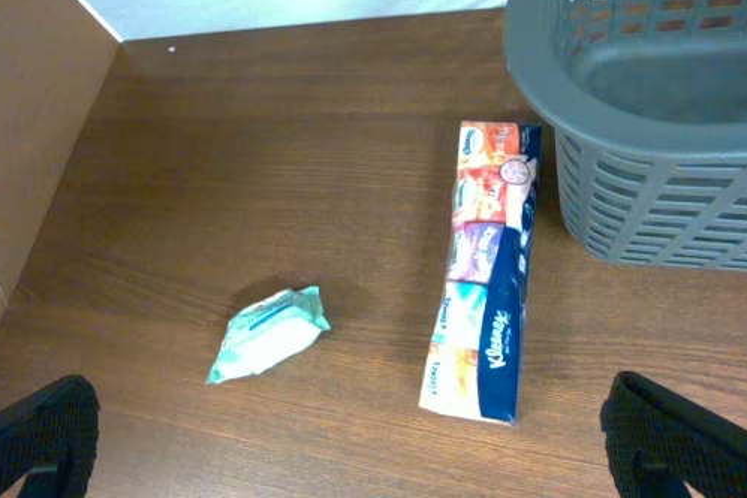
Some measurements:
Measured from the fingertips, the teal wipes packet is 369 mm away.
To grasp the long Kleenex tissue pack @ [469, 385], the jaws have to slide right.
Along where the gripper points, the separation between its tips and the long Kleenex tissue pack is 216 mm.
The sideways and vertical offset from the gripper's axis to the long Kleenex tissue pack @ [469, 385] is 78 mm right and 202 mm down.
